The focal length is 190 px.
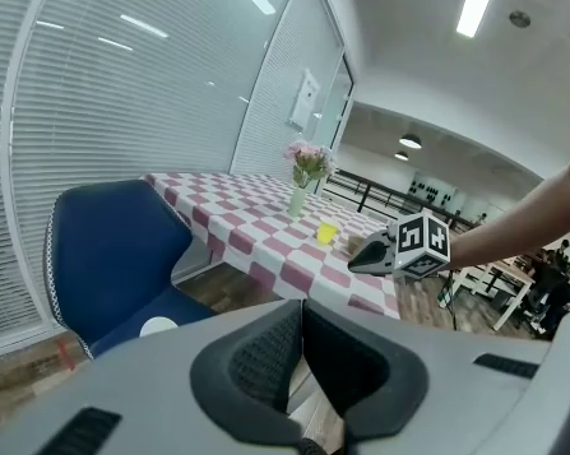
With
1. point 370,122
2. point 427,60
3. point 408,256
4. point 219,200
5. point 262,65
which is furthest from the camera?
point 370,122

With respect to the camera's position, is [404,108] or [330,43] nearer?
[330,43]

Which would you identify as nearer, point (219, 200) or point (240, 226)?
point (240, 226)

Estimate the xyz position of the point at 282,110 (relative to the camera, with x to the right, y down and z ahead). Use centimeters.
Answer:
(-3.6, -94.2, 137.7)

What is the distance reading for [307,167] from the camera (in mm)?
758

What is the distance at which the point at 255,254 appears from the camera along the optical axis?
1.751ft

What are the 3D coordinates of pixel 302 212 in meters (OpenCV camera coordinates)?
(0.088, -0.075, 0.941)

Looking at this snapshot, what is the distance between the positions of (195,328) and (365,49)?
3.57 m

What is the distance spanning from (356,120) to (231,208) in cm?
450.9

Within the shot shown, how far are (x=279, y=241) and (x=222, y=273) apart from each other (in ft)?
3.64

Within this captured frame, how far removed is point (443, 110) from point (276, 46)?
268.5cm

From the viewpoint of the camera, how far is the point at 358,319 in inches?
3.32

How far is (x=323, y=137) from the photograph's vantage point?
2.37 metres

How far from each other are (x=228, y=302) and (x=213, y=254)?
40.7 centimetres

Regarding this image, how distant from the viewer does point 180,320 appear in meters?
0.59

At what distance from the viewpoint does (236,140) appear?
45.61 inches

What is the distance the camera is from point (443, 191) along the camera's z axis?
3.29 m

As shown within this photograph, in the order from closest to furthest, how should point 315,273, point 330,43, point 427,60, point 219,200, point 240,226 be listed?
1. point 315,273
2. point 240,226
3. point 219,200
4. point 330,43
5. point 427,60

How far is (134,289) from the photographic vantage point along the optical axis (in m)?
0.51

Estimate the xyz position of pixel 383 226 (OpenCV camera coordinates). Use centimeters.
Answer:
(66.0, 0.1, 119.5)

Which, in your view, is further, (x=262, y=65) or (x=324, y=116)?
(x=324, y=116)

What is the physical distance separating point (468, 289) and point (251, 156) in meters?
3.84

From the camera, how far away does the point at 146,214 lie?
51.7 cm
